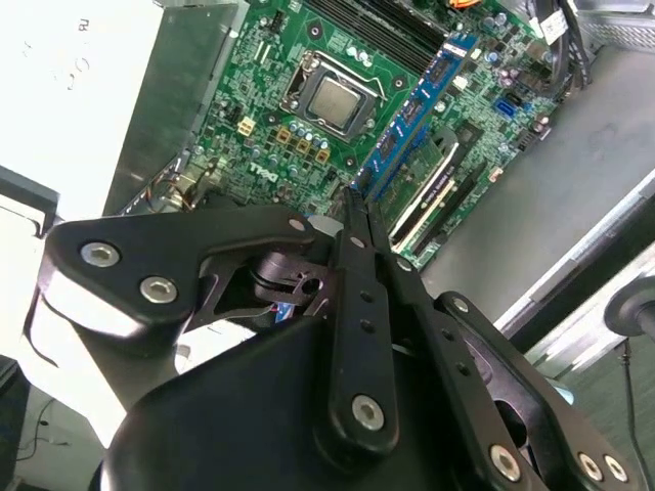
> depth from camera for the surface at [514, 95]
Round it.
Looks like 31 cm.
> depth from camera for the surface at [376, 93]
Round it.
Looks like 32 cm.
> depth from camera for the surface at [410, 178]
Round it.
Looks like 31 cm.
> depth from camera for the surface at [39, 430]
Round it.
Looks like 183 cm.
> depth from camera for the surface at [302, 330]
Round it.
Looks like 9 cm.
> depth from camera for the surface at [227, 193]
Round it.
Looks like 37 cm.
